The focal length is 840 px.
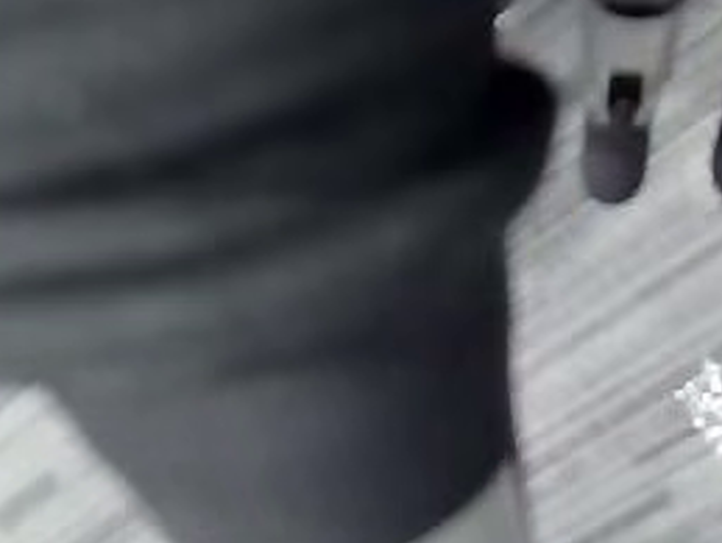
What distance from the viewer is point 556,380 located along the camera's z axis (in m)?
0.606

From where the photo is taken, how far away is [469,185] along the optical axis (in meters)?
0.048

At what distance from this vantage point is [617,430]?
581mm

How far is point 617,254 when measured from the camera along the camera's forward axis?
58.6 cm

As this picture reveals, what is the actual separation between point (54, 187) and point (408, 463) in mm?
24

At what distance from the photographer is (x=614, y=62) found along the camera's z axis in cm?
14.7

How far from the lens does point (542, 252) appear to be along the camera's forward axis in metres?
0.616

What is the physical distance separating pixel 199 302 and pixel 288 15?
15 mm

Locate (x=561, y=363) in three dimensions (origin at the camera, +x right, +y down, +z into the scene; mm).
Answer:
(148, 67, 605)

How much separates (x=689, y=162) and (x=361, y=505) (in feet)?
1.862

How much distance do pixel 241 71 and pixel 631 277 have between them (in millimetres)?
574

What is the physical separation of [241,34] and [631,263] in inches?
22.62

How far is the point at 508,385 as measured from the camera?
56 millimetres

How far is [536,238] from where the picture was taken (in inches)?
24.32

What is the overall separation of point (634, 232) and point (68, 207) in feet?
1.886

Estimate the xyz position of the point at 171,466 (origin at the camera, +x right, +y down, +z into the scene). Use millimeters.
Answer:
(-11, 11, 52)

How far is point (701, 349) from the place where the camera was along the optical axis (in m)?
0.552

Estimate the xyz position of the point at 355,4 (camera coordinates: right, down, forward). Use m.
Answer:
(0.000, -0.013, 0.042)
